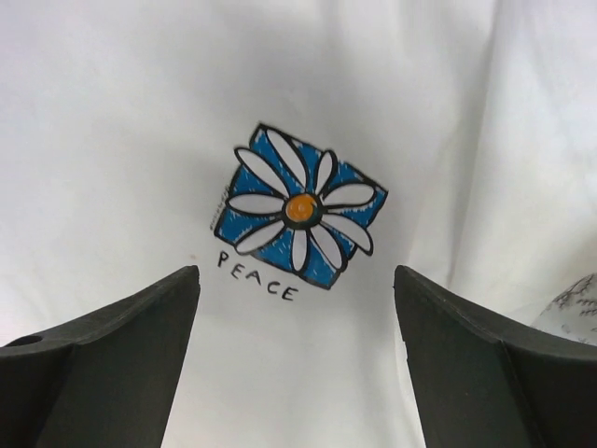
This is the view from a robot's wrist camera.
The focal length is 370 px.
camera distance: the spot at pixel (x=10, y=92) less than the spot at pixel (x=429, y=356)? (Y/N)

N

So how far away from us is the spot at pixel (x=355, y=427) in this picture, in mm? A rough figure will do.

230

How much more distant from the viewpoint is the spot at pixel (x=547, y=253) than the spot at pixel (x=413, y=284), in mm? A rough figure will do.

50

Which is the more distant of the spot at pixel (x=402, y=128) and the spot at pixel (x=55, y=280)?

spot at pixel (x=55, y=280)

